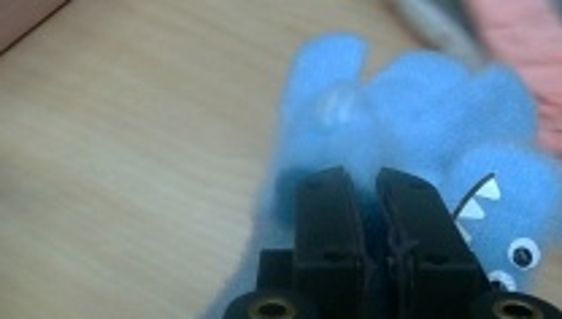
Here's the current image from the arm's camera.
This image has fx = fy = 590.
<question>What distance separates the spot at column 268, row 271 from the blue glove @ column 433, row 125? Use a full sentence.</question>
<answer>In the real scene, the spot at column 268, row 271 and the blue glove @ column 433, row 125 are separated by 4.1 centimetres, point to point.</answer>
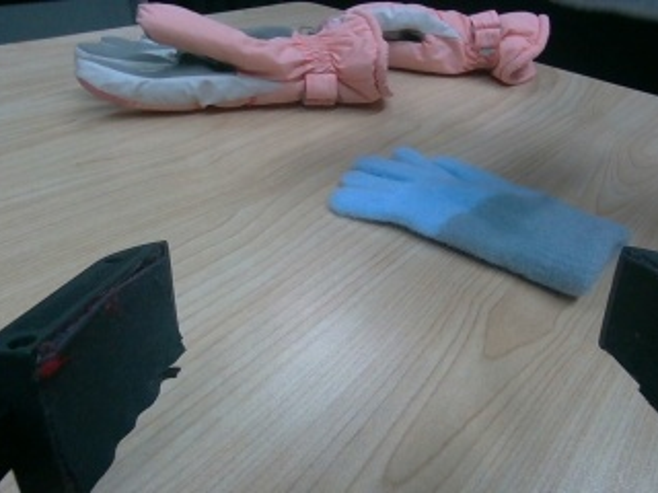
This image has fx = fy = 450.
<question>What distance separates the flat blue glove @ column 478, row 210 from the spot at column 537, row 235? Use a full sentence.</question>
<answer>In the real scene, the flat blue glove @ column 478, row 210 and the spot at column 537, row 235 are separated by 2.9 centimetres, point to point.</answer>
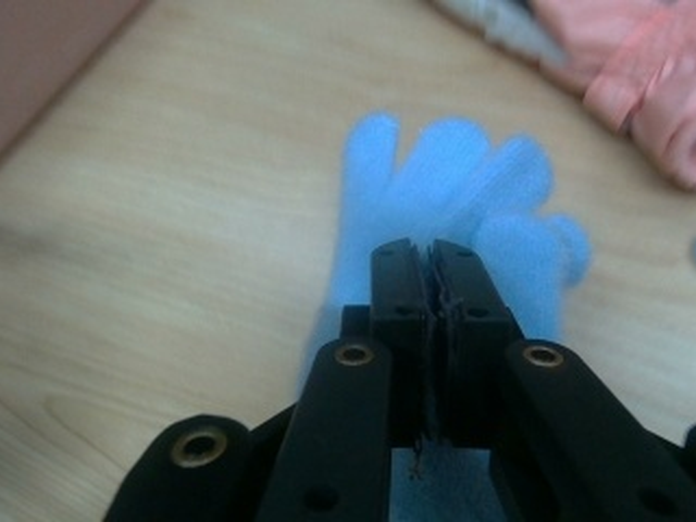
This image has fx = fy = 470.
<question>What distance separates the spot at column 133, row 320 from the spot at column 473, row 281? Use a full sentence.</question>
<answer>In the real scene, the spot at column 133, row 320 and the spot at column 473, row 281 are separated by 15.7 centimetres, point to point.</answer>
